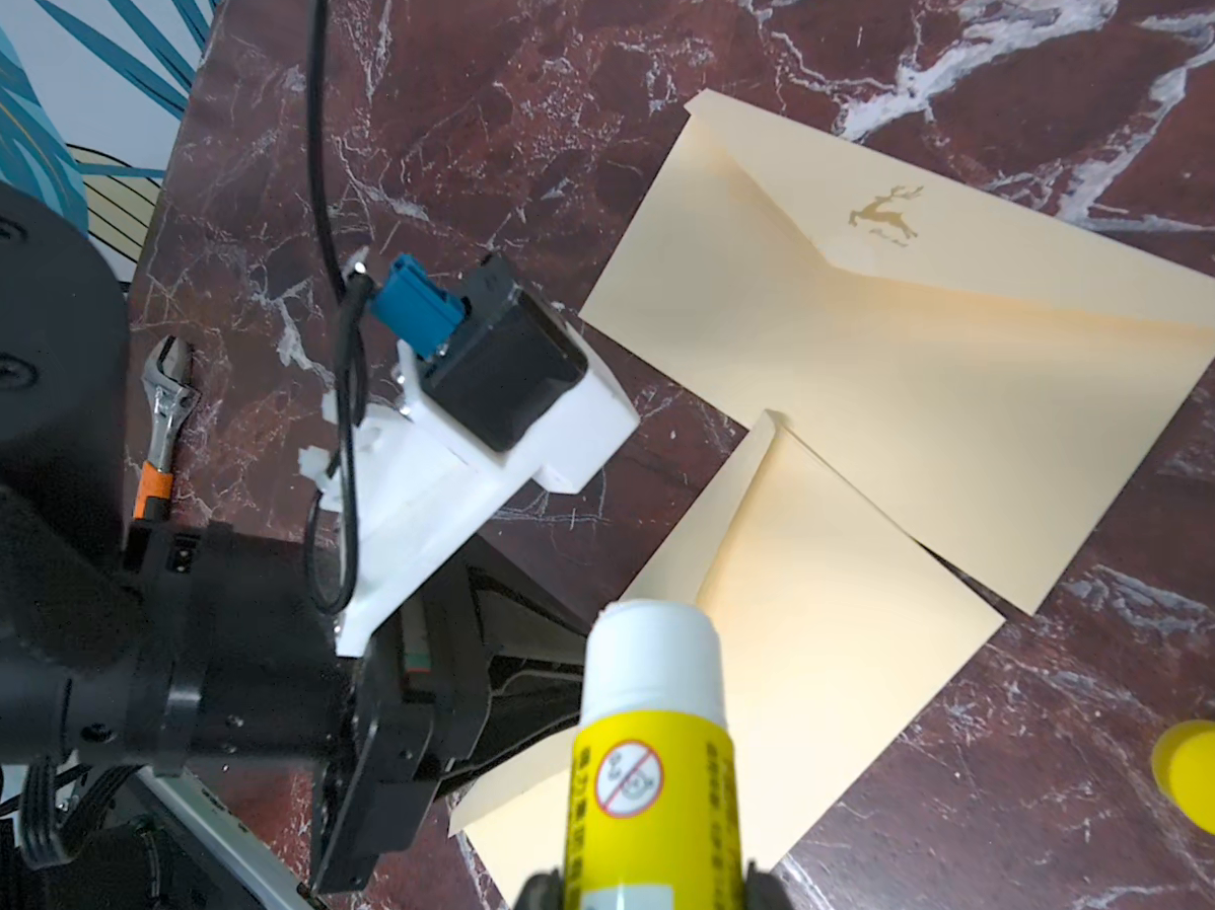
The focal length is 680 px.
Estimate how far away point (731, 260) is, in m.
0.289
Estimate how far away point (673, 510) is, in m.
0.286
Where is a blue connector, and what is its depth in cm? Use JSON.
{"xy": [423, 314], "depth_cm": 15.0}
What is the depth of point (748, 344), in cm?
28.1
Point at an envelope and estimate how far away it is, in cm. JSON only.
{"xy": [971, 348], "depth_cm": 24.0}
